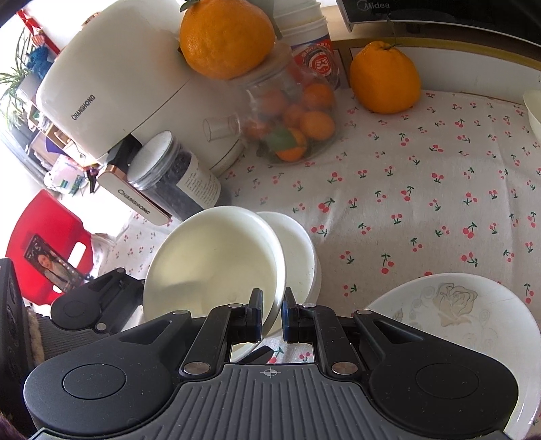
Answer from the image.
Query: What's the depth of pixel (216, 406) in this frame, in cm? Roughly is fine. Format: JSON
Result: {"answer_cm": 4}
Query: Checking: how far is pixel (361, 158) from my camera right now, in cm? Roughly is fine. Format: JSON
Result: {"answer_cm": 27}
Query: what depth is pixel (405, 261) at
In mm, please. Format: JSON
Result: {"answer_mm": 204}
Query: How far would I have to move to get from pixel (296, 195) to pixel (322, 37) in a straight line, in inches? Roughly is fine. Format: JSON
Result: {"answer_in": 9}
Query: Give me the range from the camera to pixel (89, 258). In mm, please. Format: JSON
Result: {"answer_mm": 526}
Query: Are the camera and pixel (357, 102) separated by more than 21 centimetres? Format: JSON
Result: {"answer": true}
